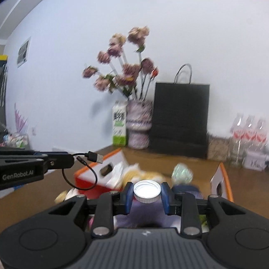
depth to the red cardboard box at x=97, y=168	392 millimeters
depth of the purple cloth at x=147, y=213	228 millimeters
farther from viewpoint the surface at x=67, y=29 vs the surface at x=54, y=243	The surface at x=67, y=29
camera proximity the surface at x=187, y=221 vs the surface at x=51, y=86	The surface at x=187, y=221
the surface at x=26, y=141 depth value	1491 millimeters
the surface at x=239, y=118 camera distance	588 millimeters
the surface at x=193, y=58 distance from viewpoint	667 millimeters
